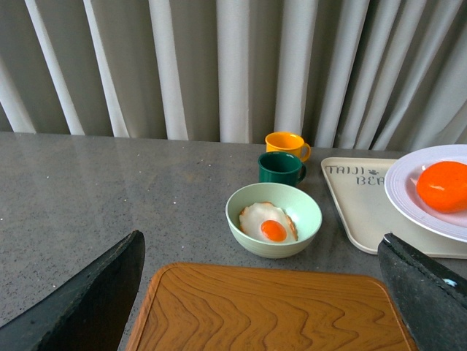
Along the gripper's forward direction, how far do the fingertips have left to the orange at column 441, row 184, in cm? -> 28.0 centimeters.
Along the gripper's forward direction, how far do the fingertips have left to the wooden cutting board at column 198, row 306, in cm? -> 12.9 centimeters.
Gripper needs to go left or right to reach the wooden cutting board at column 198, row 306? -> Left.
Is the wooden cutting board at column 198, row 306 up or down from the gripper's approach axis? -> Down.
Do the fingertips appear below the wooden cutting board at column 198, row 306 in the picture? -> No.
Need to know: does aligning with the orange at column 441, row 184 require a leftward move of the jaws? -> No.
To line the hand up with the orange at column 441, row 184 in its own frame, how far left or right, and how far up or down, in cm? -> 29.5 centimeters right, 14.6 centimeters down.
